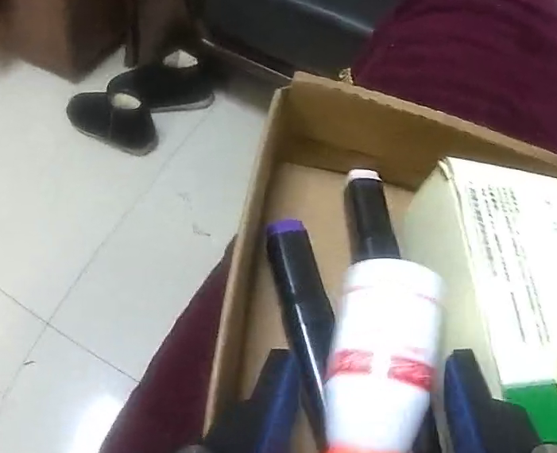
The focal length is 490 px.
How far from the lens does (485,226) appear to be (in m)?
0.134

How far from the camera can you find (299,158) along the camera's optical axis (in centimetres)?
18.2

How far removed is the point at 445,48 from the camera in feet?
0.861

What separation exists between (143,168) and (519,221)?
108.3cm

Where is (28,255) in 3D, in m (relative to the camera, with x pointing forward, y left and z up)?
(0.982, 0.559, -0.060)

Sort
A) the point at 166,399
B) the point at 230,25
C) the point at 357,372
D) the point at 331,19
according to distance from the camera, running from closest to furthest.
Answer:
the point at 357,372
the point at 166,399
the point at 331,19
the point at 230,25

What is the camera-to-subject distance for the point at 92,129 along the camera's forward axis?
114.7 cm

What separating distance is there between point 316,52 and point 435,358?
98.1cm

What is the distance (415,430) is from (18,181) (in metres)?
1.189

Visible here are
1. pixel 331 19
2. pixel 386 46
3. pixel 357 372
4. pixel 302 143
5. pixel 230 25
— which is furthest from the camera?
pixel 230 25

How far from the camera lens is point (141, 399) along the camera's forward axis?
0.146 metres

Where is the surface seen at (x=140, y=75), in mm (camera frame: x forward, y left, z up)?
(1180, 365, 381)

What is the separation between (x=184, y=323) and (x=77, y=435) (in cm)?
82.1

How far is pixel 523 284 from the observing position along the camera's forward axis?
0.125 m

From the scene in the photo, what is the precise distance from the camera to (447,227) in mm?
138

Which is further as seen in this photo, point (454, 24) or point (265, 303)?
point (454, 24)

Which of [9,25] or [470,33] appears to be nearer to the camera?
[470,33]

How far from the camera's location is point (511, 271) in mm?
127

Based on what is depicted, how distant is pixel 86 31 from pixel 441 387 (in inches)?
50.88

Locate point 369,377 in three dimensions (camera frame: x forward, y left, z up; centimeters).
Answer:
(10.8, -2.0, -3.5)

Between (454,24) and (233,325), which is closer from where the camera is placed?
(233,325)

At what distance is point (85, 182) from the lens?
1095 millimetres

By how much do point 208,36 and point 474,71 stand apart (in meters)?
0.974
